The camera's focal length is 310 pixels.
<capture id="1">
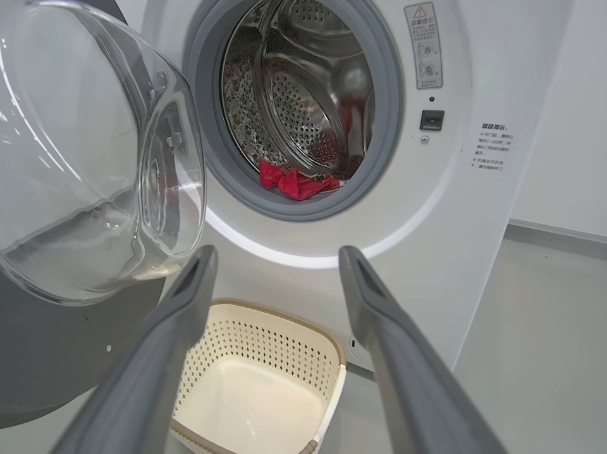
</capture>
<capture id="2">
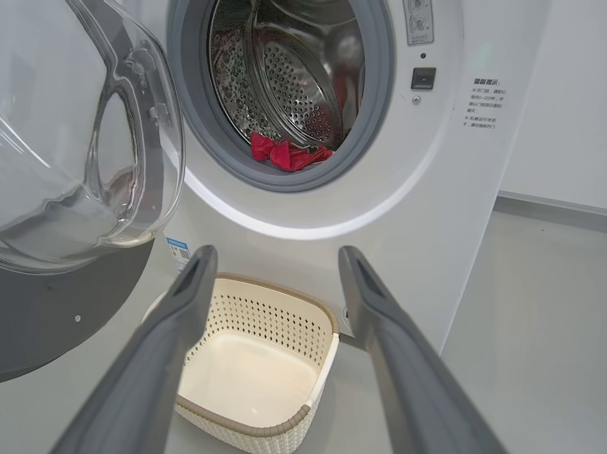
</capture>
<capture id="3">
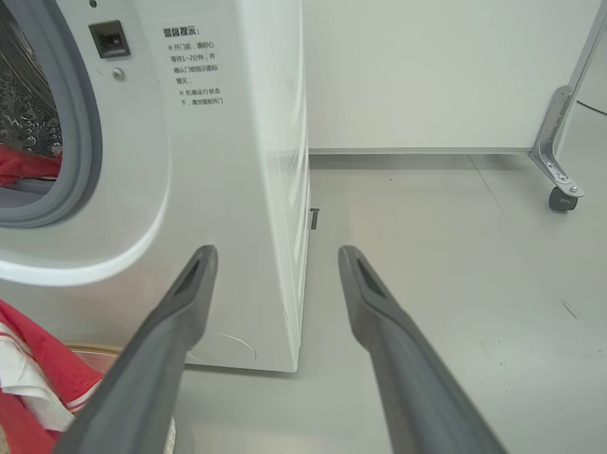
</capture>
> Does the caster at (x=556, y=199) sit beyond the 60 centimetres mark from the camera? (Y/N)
Y
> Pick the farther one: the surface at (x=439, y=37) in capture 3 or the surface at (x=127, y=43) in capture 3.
the surface at (x=439, y=37) in capture 3
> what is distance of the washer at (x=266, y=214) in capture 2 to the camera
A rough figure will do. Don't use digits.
fifty centimetres
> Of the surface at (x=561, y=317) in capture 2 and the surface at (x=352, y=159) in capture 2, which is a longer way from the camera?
the surface at (x=561, y=317) in capture 2
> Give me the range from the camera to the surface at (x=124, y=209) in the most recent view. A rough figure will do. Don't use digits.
twenty-seven centimetres
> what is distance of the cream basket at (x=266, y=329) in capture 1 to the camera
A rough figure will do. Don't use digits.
fifty-three centimetres
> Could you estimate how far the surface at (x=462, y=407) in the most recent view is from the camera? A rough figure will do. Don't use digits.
six centimetres
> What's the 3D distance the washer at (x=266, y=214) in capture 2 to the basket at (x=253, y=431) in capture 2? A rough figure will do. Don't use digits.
thirty centimetres
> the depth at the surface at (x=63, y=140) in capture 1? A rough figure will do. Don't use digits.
nineteen centimetres
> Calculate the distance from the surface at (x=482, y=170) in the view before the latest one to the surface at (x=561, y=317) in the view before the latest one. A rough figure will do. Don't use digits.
forty-nine centimetres
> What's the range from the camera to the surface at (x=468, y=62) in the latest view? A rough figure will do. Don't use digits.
sixty-seven centimetres
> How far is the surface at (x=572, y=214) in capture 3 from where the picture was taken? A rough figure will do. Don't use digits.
seventy-two centimetres
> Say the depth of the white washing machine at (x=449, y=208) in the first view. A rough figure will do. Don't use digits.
thirty-five centimetres
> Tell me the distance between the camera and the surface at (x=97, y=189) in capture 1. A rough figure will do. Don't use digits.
twenty-one centimetres
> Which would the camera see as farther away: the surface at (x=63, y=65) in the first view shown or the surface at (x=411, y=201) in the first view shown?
the surface at (x=411, y=201) in the first view shown
